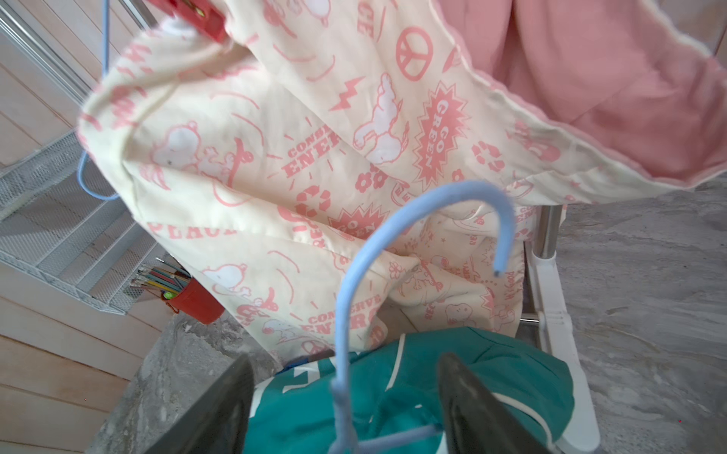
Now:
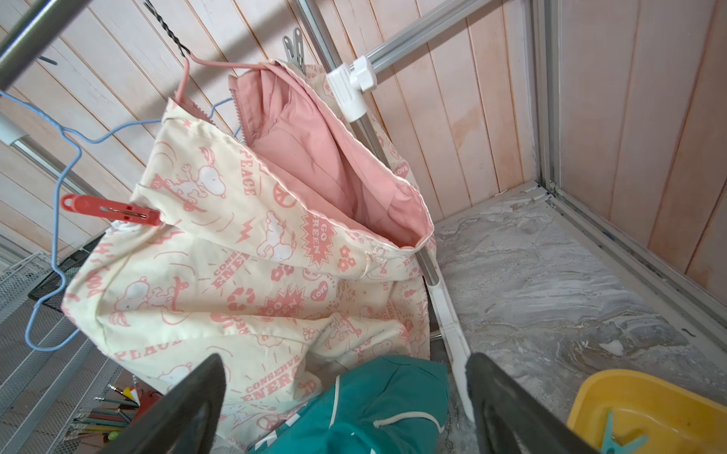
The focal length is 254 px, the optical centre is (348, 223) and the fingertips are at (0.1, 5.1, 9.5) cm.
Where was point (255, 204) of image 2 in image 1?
[368, 53]
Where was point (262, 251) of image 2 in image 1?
[362, 138]
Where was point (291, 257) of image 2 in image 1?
[396, 160]
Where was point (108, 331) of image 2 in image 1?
[140, 188]
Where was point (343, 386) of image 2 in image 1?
[410, 346]
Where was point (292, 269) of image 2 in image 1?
[383, 182]
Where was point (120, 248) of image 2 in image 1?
[162, 63]
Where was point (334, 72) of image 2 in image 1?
out of view
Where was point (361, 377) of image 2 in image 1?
[439, 341]
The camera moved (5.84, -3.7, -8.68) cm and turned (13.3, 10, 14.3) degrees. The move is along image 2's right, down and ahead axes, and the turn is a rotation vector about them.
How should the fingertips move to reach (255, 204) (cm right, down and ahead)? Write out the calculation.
Same point in image 1: (368, 53)
Lens distortion: small
With the camera's turn undone = (368, 53) rotated by (-13.3, -10, -14.3) degrees = (292, 131)
Disparity in y = 131 - 204 = -73 px
Pixels from centre = 131 - 223 = -92 px
Depth = (focal length · move down - pixels from centre · move ahead) / disparity = (254 · (-3.7) - (-92) · (-8.68)) / (-73) = (-939.8 - 798.56) / (-73) = -1738.36 / (-73) = 23.8 cm
Right of the camera = (x - centre x) · depth / focal length = (255 - 348) · 23.8 / 254 = -8.7 cm
Down from the camera = (y - centre y) · depth / focal length = (204 - 223) · 23.8 / 254 = -1.8 cm
From the fingertips = (right, down, depth) - fingertips = (-8.7, -1.8, 23.8) - (0.1, 5.1, 9.5) = (-8.8, -6.9, 14.3) cm
Between the fingers? no
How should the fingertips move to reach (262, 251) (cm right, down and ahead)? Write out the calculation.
Same point in image 1: (362, 138)
Lens distortion: small, but non-square pixels can throw off triangulation
Estimated depth ≈ 25.4 cm
Right of the camera ≈ -8.6 cm
Down from the camera ≈ 2.6 cm
From the fingertips = (right, down, depth) - fingertips = (-8.6, 2.6, 25.4) - (0.1, 5.1, 9.5) = (-8.7, -2.5, 15.9) cm
Between the fingers? no
